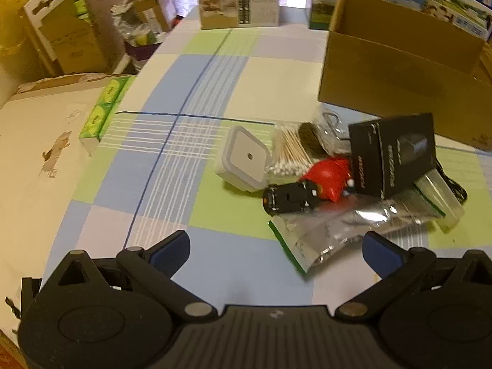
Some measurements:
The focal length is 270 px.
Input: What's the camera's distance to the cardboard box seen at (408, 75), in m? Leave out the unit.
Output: 0.316
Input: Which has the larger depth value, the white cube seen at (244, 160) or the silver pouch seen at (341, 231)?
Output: white cube
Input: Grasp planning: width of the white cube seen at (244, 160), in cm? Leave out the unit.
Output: 6.6
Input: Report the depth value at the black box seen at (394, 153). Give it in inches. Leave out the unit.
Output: 10.2
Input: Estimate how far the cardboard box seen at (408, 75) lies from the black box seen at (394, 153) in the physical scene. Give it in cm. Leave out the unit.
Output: 13.9
